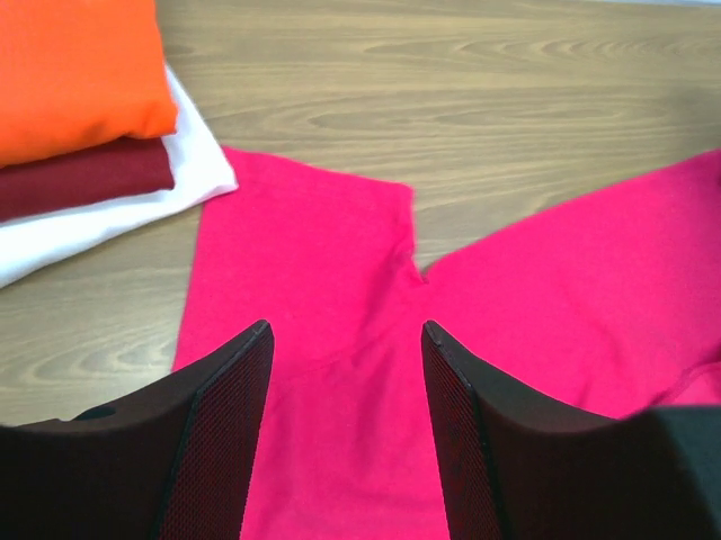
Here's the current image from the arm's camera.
If I push the orange t-shirt seen at column 83, row 84 from its left side, will it move away from the centre or toward the centre of the photo? Return JSON.
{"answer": "toward the centre"}
As a diptych made by cutting this image in two, which panel shows the part of the bright pink-red cloth t-shirt seen at column 592, row 298, right or left? Return JSON.
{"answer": "right"}
Which side of the image centre has room free of the orange t-shirt seen at column 83, row 84, right or left? Return JSON.
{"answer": "right"}
